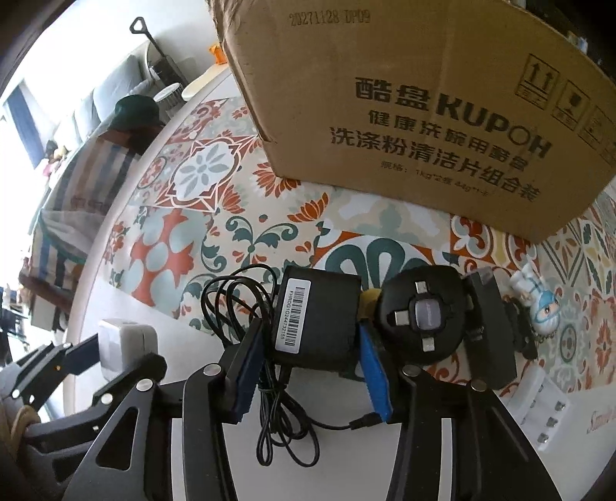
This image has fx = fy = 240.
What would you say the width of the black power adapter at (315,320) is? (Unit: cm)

Roughly 3.9 centimeters.

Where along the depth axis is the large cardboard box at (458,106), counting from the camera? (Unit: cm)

Roughly 7.3 centimeters.

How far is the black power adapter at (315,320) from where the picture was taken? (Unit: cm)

Roughly 11.1 centimeters.

